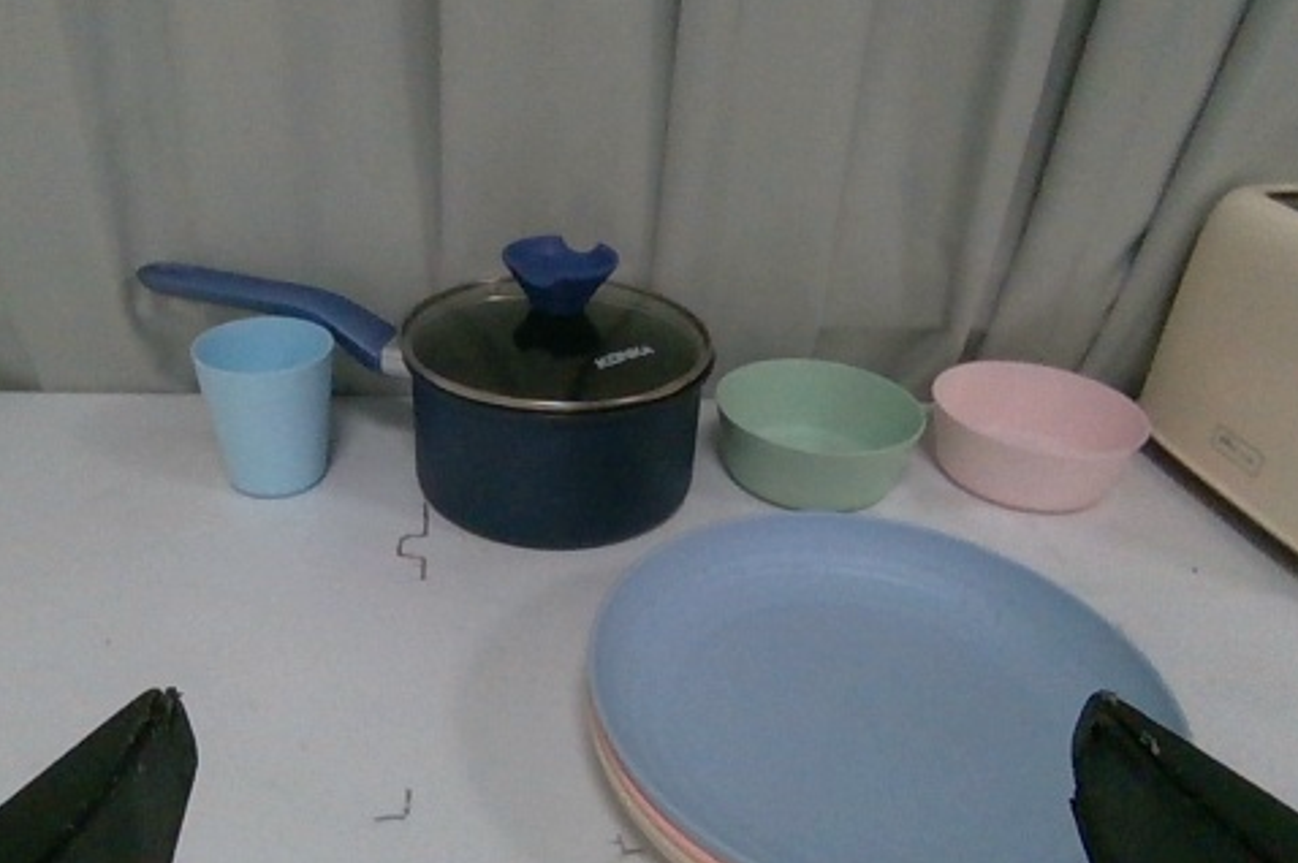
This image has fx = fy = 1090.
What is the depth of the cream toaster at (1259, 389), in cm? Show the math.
Physical span ≈ 19.1 cm
Endpoints: (1259, 188), (1259, 527)
Span in pixels = 527 − 188 = 339 px
Depth = focal length × physical span / span in pixels = 1090 × 19.1 / 339 = 61.4 cm
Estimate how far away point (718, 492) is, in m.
0.623
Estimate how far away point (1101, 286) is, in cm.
67.0
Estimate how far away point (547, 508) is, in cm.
55.2
